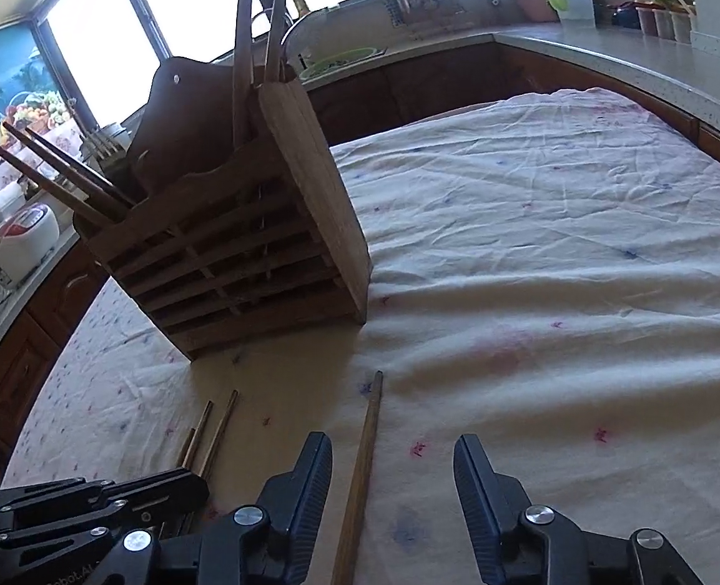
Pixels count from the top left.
- camera depth of the tablecloth located at <601, 303>: 163 mm
- camera-to-point <250, 77> distance: 144 mm
- estimated depth of point <496, 158>: 317 mm
- point <549, 275> range from camera: 187 mm
- the tablecloth located at <601, 303> ↔ point <428, 482> distance: 120 mm
- depth reading for point <191, 432>: 198 mm
